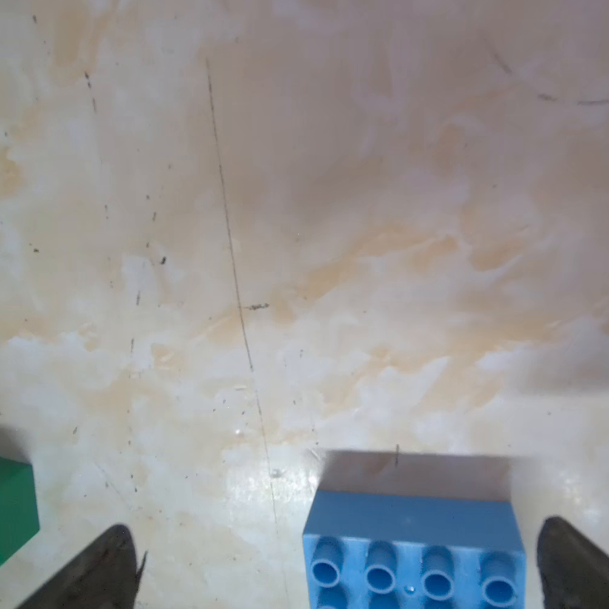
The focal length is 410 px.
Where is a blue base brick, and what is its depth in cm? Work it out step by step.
Location: (415, 566)
Endpoints: (305, 564), (525, 579)
Size in the image = √((525 - 305)² + (579 - 564)²) = 221 px
Real size ≈ 6.1 cm
Depth = focal length · real size / size in the image = 410 · 6.1 / 221 = 11.3 cm
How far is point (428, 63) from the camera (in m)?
0.104
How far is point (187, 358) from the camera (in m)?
0.140
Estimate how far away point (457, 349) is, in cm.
12.1
